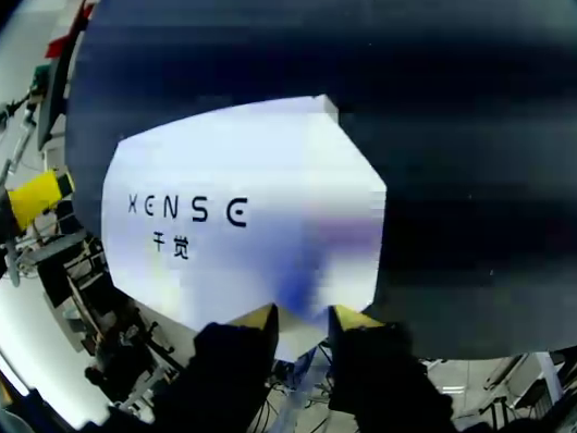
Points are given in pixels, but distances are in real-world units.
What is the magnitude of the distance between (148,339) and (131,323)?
302mm

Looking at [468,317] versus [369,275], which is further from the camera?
[468,317]

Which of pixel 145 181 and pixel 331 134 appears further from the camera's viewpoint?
pixel 145 181

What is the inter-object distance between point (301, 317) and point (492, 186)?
0.493 ft

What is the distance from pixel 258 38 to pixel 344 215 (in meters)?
0.15

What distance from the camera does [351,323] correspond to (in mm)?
87

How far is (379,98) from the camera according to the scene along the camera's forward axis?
12.1cm

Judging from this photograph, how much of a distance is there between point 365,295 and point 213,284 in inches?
3.75

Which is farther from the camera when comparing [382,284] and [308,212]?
[382,284]

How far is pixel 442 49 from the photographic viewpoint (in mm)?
92

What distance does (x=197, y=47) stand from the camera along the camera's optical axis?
15.9cm

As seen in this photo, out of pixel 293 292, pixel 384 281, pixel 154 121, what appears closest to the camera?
pixel 293 292

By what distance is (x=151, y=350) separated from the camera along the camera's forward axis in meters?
2.16

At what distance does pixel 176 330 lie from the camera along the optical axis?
1948 millimetres

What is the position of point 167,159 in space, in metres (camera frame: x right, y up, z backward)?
(-0.089, 0.041, -0.145)

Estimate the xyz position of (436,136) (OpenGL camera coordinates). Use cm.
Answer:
(9.1, 5.0, -11.3)

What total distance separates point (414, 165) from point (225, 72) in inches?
6.29

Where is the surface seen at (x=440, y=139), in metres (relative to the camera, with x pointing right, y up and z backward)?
(0.093, 0.048, -0.113)

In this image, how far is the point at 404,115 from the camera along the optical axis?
0.388 feet

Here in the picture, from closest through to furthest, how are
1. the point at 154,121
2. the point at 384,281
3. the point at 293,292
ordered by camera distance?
the point at 293,292, the point at 384,281, the point at 154,121

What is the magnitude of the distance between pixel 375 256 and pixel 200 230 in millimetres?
105

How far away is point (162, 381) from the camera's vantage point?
2148 millimetres

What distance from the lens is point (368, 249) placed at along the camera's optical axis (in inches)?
4.19
